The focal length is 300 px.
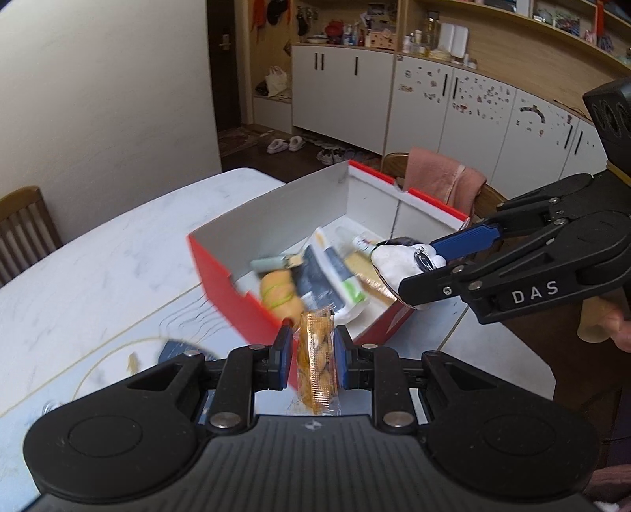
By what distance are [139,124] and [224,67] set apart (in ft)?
6.852

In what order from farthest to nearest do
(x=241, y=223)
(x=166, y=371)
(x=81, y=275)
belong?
(x=81, y=275) > (x=241, y=223) > (x=166, y=371)

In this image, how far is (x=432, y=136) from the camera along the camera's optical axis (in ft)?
5.634

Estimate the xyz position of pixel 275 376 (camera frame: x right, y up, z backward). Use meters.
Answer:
(-0.013, -0.040, -0.097)

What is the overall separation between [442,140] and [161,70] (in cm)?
166.5

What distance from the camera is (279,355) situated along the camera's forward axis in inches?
4.14

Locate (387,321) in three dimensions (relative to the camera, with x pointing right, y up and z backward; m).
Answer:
(0.071, -0.055, -0.270)

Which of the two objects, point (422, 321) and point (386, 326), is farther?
point (422, 321)

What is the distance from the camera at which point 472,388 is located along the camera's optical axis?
0.246 feet

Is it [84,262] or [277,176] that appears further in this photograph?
[277,176]

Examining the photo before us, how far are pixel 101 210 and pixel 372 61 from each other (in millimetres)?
1909

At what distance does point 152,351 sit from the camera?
1.044 feet

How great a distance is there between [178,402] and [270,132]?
9.922 ft

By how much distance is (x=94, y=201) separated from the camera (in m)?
0.981

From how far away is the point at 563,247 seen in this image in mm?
92

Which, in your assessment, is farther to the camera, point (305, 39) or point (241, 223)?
point (305, 39)

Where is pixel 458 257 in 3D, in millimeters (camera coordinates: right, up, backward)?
(106, 4, -196)

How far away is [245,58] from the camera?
244.5 centimetres

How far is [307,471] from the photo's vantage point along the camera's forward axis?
4.5 cm

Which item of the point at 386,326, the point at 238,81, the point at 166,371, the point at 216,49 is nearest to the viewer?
the point at 166,371

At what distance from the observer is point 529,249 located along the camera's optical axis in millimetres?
113

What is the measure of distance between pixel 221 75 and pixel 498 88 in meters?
2.561

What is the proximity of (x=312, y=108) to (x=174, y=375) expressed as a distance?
2.616 meters
